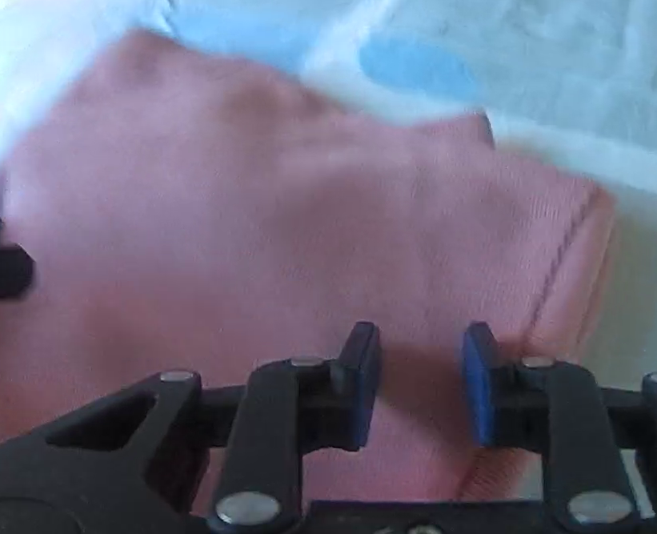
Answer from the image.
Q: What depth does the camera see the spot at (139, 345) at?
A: 174 millimetres
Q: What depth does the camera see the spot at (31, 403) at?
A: 177 millimetres
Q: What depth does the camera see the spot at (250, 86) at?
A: 224 millimetres
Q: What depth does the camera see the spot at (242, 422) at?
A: 82 millimetres
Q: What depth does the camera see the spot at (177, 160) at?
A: 199 millimetres
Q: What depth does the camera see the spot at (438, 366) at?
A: 151 millimetres
